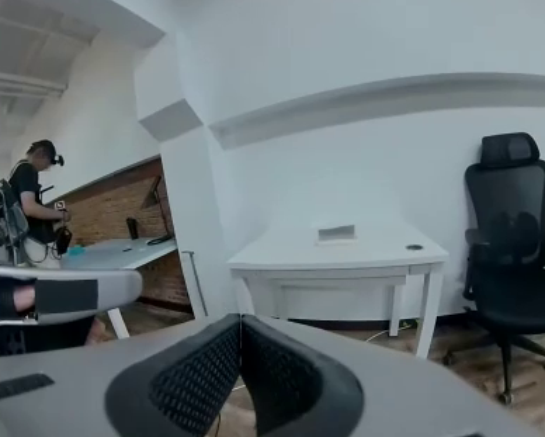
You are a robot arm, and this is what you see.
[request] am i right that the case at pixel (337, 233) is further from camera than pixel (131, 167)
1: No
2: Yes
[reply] 1
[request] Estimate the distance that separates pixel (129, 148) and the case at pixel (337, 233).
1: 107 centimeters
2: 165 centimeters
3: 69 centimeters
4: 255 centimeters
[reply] 2
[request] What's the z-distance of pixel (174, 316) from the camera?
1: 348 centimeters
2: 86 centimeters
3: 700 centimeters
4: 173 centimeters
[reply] 4
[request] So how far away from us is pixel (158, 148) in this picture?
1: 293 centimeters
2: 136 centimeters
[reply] 2
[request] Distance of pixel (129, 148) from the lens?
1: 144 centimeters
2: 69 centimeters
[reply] 1
